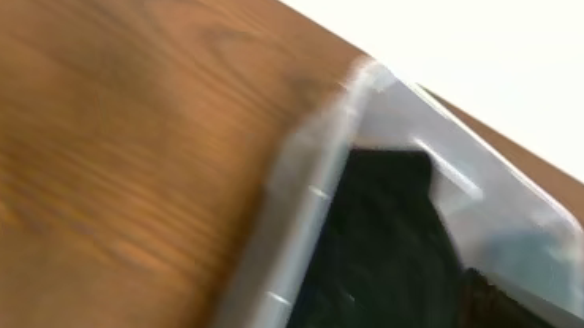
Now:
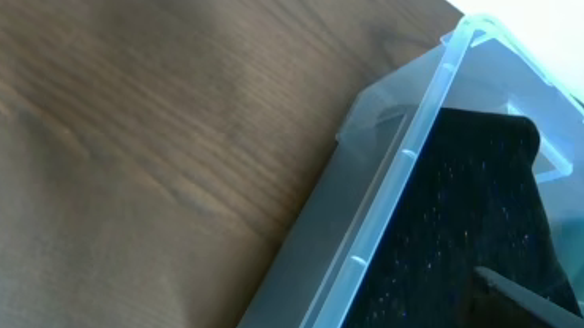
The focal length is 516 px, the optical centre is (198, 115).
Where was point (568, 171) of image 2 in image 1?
[480, 196]
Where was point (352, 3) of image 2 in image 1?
[270, 58]
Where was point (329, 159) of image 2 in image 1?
[260, 206]
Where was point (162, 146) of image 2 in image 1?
[96, 210]
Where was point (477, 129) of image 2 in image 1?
[382, 165]
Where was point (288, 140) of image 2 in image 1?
[220, 192]
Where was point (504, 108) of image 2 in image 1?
[408, 143]
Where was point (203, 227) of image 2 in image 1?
[142, 286]
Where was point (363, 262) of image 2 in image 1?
[283, 301]
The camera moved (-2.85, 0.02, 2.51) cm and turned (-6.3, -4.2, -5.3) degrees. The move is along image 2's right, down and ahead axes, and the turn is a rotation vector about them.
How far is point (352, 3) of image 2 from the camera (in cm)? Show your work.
Match in image 1: (270, 58)
Lens distortion: small
Without the rotation = (270, 58) rotated by (6.3, 4.2, 5.3) degrees = (318, 7)
Disparity in x = 318 − 352 = -34 px
Pixels from centre = 318 − 198 = 120 px
Depth = (focal length × move right − pixels from centre × move ahead) / disparity = (516 × (-2.85) − 120 × 2.51) / (-34) = (-1470.6 − 301.2) / (-34) = -1771.8 / (-34) = 52.1 cm
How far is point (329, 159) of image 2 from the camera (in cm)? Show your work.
Match in image 1: (260, 206)
Lens distortion: small
Without the rotation = (260, 206) rotated by (6.3, 4.2, 5.3) degrees = (292, 156)
Disparity in x = 292 − 329 = -37 px
Pixels from centre = 292 − 198 = 94 px
Depth = (focal length × move right − pixels from centre × move ahead) / disparity = (516 × (-2.85) − 94 × 2.51) / (-37) = (-1470.6 − 235.94) / (-37) = -1706.54 / (-37) = 46.1 cm
